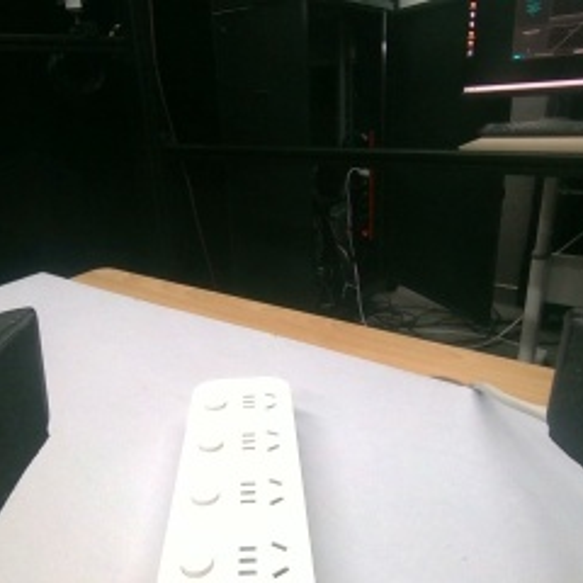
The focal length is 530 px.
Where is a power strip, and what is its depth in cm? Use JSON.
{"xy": [236, 528], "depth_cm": 25.0}
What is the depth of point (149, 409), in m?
0.408
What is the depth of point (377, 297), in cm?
239.3
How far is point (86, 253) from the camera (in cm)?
141.6
